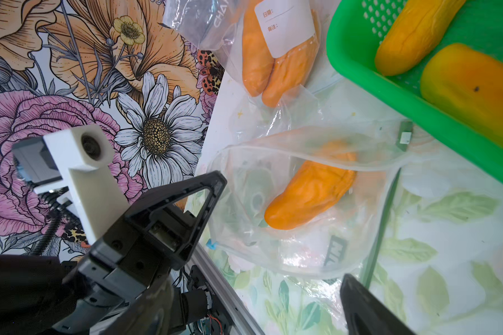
Q: To centre the yellow mango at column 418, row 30 in the frame, would a left or right pan of the camera help?
A: Right.
Q: If something struck the yellow mango on its right as seen in the photo, would the yellow mango move toward the edge or the middle of the frame?
A: The middle.
Q: If I push the green basket at column 351, row 51 from its right side, will it move toward the centre or away from the centre of the photo?
A: Toward the centre.
